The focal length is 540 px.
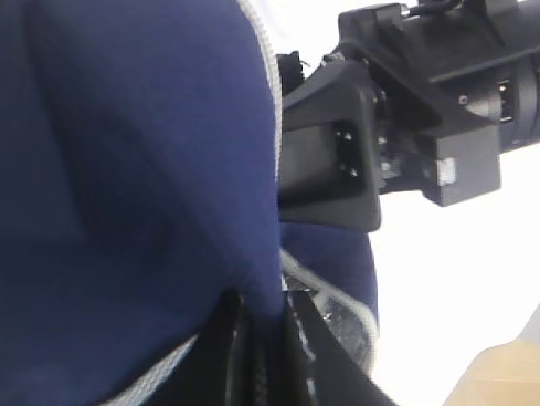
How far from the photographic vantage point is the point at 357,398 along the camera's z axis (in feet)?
0.254

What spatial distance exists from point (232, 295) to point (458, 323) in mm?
394

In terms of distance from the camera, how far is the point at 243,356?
3.71 inches

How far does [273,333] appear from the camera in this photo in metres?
0.107

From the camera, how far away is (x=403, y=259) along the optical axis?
0.445m

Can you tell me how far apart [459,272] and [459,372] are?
81 millimetres

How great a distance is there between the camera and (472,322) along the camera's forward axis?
1.539 ft

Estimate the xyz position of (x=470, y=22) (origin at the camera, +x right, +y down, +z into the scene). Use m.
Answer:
(0.071, -0.064, 0.194)

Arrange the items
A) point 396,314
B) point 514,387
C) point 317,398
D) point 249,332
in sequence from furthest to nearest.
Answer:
point 514,387, point 396,314, point 249,332, point 317,398

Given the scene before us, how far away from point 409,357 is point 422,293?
0.172 feet

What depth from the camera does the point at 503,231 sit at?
0.510m

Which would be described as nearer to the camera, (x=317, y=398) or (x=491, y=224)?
(x=317, y=398)

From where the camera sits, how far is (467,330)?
46.5 cm

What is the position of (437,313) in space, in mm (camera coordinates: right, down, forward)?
(137, 90, 452)

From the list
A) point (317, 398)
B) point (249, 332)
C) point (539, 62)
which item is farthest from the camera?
point (539, 62)

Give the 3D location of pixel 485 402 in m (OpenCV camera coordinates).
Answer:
(0.548, 0.506, 1.428)

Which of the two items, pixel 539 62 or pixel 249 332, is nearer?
pixel 249 332

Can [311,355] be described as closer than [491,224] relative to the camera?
Yes

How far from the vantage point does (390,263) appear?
43.8 centimetres

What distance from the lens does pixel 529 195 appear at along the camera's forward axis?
1.770 feet

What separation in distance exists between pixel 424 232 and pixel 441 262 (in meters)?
0.029

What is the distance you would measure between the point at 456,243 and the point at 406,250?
5.7 cm

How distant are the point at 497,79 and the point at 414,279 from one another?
0.282m
